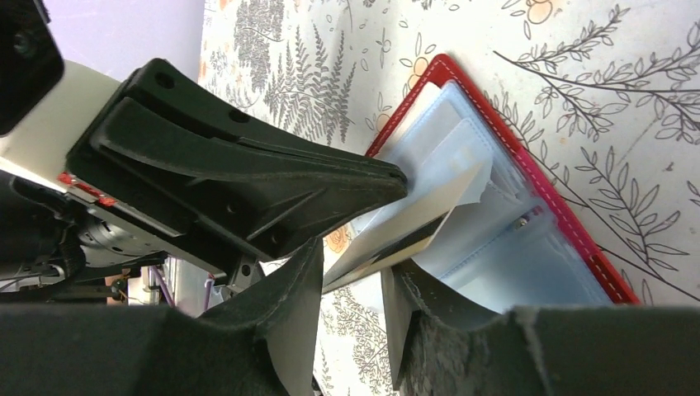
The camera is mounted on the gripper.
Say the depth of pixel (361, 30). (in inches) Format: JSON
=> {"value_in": 8.3}
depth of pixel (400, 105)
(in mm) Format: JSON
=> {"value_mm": 183}
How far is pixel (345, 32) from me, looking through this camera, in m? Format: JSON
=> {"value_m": 0.226}
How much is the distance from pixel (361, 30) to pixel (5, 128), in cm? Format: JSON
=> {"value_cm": 17.2}
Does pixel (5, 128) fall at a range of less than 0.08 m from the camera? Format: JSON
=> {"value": false}
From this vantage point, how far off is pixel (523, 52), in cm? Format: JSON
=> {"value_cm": 12.9}
